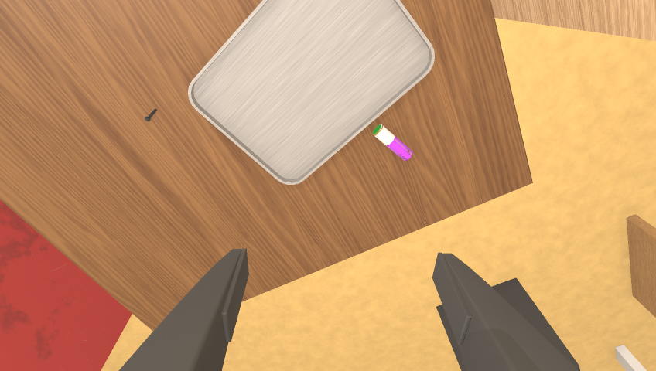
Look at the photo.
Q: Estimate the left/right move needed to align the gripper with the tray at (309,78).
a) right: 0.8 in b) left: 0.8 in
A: b
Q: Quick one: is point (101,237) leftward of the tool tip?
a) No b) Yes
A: b
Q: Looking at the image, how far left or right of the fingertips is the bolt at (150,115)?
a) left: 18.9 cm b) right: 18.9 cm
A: a
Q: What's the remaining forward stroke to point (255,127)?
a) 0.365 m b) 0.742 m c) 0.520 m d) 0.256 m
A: d
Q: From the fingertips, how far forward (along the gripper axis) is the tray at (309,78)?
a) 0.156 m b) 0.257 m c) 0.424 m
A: b
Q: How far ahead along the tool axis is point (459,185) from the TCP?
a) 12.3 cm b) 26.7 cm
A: b
